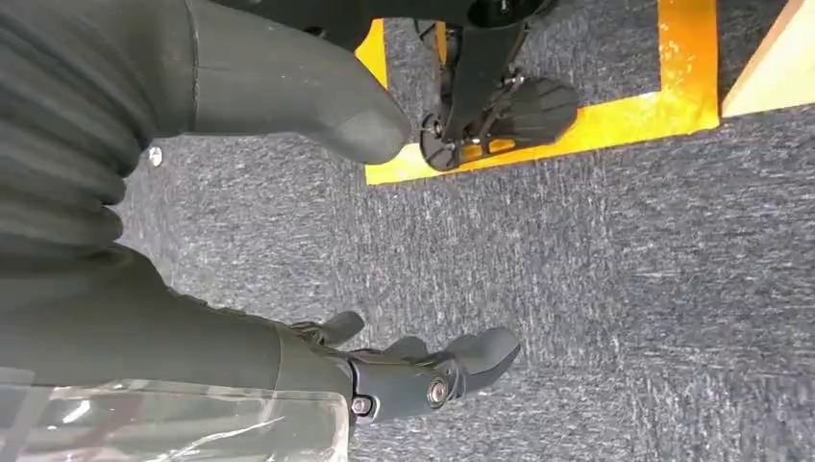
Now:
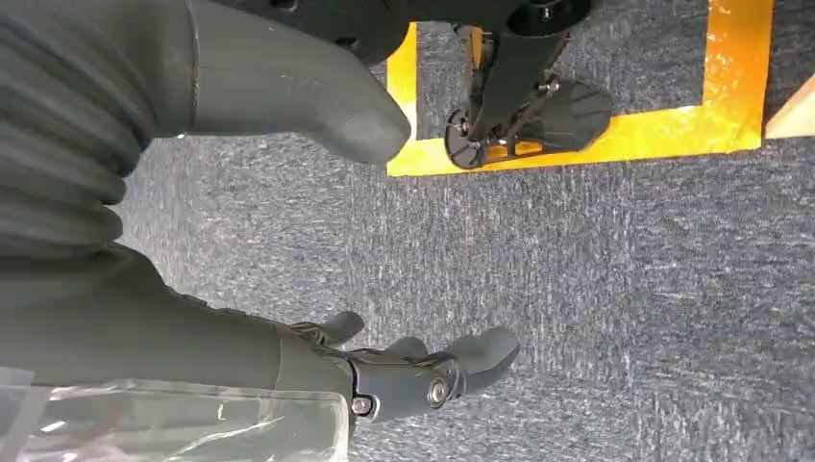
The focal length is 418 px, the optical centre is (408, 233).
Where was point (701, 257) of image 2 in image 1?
[675, 235]
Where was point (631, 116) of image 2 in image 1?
[597, 107]
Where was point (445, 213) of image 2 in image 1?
[427, 216]
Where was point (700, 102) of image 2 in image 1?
[659, 88]
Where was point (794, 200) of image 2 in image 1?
[755, 173]
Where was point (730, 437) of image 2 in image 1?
[721, 407]
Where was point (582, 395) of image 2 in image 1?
[576, 381]
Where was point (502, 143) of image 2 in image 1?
[475, 142]
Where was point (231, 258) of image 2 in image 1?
[216, 281]
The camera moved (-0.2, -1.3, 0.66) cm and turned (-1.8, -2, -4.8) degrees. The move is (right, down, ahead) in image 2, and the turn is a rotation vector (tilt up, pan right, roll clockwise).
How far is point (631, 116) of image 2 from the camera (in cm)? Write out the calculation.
Same point in image 1: (597, 107)
Lens distortion: small
With the camera's turn undone = (597, 107) rotated by (1.8, 2, 4.8) degrees = (628, 108)
Parallax in y = 108 - 116 = -8 px, too small to triangulate
Estimated depth: about 51.6 cm
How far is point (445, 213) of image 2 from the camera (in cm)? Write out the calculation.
Same point in image 1: (427, 216)
Lens distortion: small
With the camera's turn undone = (427, 216) rotated by (1.8, 2, 4.8) degrees = (444, 205)
Parallax in y = 205 - 213 = -8 px, too small to triangulate
Estimated depth: about 64.6 cm
